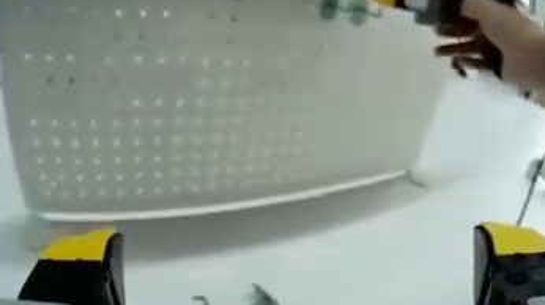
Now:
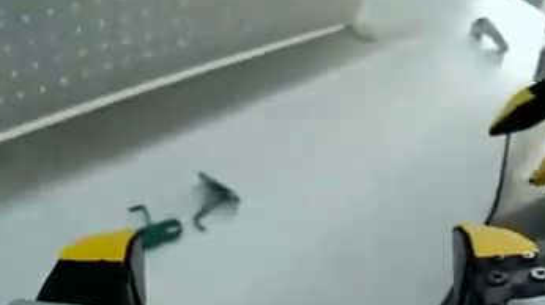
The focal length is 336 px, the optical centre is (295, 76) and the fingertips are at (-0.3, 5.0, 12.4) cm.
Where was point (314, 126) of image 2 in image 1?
[356, 260]
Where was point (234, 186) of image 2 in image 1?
[278, 298]
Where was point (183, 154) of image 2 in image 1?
[243, 267]
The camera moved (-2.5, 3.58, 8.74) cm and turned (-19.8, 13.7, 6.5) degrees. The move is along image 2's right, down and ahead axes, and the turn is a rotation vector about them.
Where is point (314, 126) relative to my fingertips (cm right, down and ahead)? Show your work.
In image 1: (356, 260)
Lens distortion: too large to triangulate
Depth ≈ 38.6 cm
Right of the camera = (x - centre x) · depth / focal length = (314 - 295) · 38.6 / 336 = 2.2 cm
Down from the camera = (y - centre y) · depth / focal length = (126 - 76) · 38.6 / 336 = 5.7 cm
Offset = (right, down, depth) - fingertips = (2.2, 5.7, 38.6) - (-0.3, 5.0, 12.4) = (2.5, 0.7, 26.2) cm
Would the fingertips close on that exact spot? no
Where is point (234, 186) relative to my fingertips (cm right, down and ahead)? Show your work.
In image 1: (278, 298)
Lens distortion: too large to triangulate
Depth ≈ 29.4 cm
Right of the camera ≈ -5.6 cm
Down from the camera ≈ 10.2 cm
Offset = (right, down, depth) - fingertips = (-5.6, 10.2, 29.4) - (-0.3, 5.0, 12.4) = (-5.3, 5.2, 17.0) cm
Would the fingertips close on that exact spot? no
